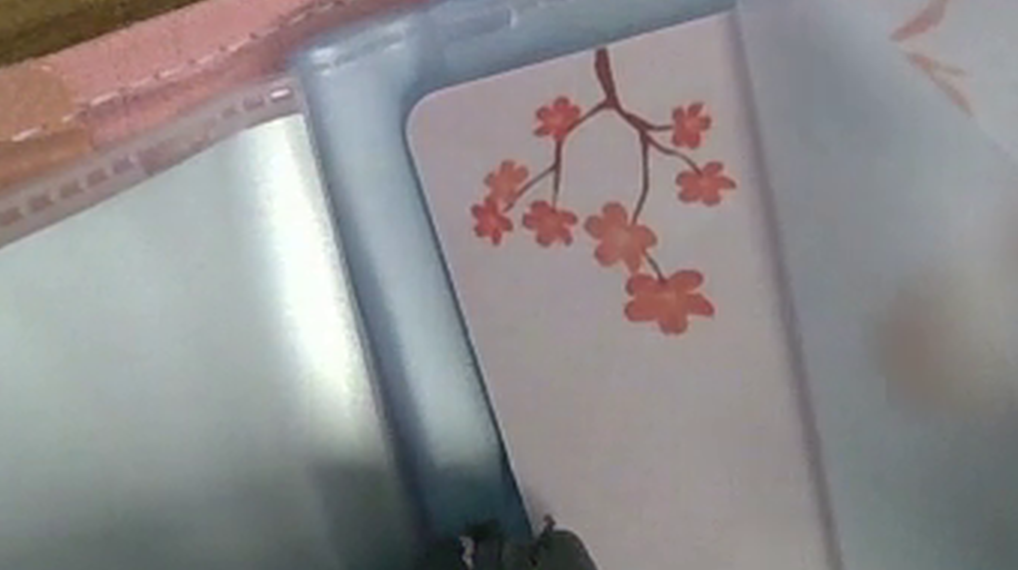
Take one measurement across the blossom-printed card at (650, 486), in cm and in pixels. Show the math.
Physical size ≈ 2.2 cm
Endpoints: (531, 510), (811, 454)
Apparent size = √((811 − 531)² + (510 − 454)²) = 286 px
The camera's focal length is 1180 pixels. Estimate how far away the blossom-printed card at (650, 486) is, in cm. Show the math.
Depth = focal length × physical size ÷ apparent size = 1180 × 2.2 ÷ 286 = 9.1 cm
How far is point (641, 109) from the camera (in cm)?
8.6
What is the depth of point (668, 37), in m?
0.085
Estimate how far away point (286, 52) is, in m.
0.084
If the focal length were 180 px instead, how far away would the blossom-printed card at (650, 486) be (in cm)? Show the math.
Depth = focal length × physical size ÷ apparent size = 180 × 2.2 ÷ 286 = 1.4 cm
